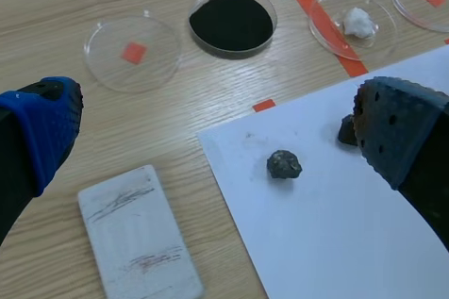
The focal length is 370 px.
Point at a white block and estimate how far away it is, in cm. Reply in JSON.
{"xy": [139, 247], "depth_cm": 25.8}
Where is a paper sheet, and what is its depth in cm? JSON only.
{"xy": [354, 243], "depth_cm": 27.5}
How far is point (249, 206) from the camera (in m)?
0.287
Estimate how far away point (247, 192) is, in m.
0.292
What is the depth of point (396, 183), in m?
0.093
